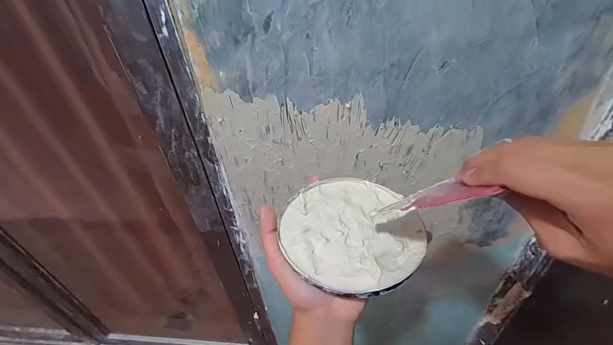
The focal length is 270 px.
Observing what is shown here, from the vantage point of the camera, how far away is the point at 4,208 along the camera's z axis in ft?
2.46

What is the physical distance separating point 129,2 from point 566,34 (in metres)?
0.55

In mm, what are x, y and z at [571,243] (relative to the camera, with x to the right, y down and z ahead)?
(162, 43, 166)

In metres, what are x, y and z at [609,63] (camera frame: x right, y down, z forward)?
(0.373, -0.135, 0.335)

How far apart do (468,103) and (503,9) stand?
116 mm

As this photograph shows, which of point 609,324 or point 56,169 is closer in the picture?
point 609,324

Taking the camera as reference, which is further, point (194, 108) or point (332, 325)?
point (194, 108)

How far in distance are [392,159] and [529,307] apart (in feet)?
1.60

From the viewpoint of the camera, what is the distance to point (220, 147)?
0.47 m

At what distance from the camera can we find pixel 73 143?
85.7 centimetres

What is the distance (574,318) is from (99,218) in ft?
4.43

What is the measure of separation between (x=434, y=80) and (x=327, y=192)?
21.4 cm

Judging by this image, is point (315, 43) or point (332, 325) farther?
point (315, 43)

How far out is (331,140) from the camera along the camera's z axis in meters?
0.44

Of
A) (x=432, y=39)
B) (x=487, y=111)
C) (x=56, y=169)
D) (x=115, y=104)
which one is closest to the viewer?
(x=432, y=39)

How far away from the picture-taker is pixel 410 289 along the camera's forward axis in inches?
25.06

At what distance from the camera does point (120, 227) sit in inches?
41.82

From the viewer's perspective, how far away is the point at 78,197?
2.998 feet

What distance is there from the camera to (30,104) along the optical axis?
29.97 inches

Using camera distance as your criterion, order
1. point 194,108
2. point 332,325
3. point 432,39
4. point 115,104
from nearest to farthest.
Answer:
point 332,325 → point 432,39 → point 194,108 → point 115,104

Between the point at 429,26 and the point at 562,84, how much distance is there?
0.636ft

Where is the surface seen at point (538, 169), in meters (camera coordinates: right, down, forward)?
(0.132, -0.001, 0.154)

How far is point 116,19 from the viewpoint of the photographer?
37.5cm
